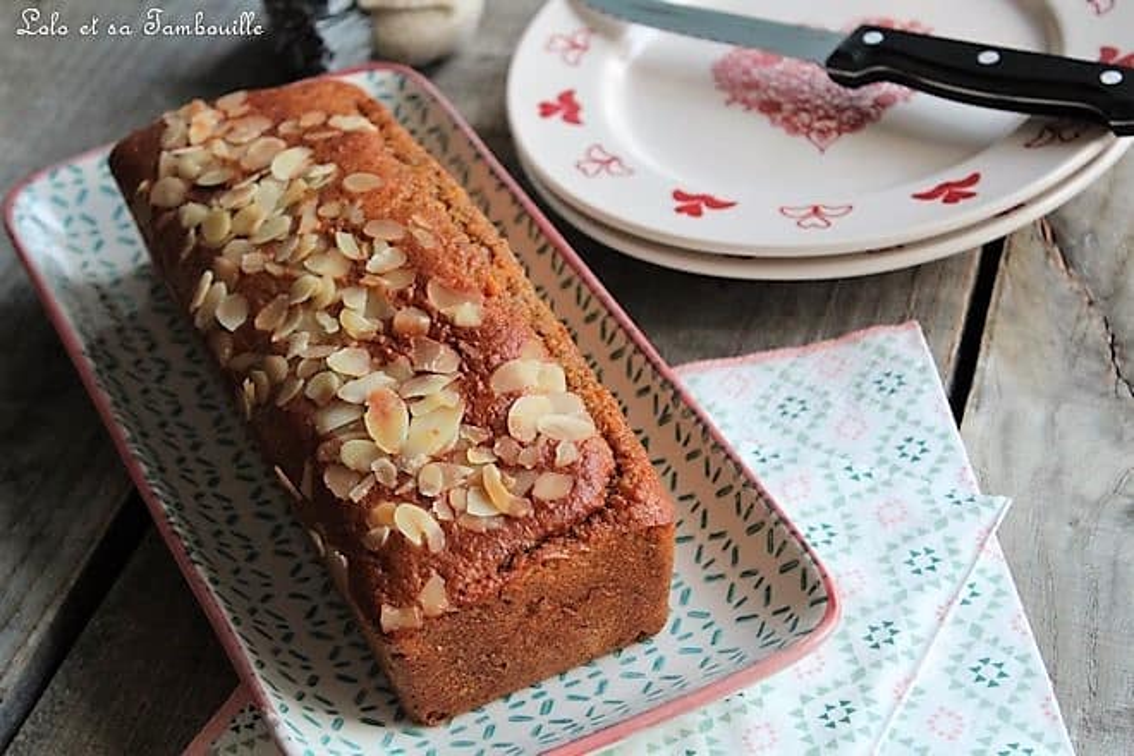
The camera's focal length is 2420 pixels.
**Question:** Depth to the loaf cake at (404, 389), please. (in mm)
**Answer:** I'd estimate 714 millimetres.

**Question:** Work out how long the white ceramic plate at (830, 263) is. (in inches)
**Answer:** Approximately 7.6 inches.

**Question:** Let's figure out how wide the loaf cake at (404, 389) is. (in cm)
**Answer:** My estimate is 9.3 centimetres.

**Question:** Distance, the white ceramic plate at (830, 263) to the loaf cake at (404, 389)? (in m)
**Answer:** Estimated: 0.173 metres.

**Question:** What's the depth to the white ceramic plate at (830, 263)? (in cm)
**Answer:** It's roughly 81.2 centimetres from the lens.

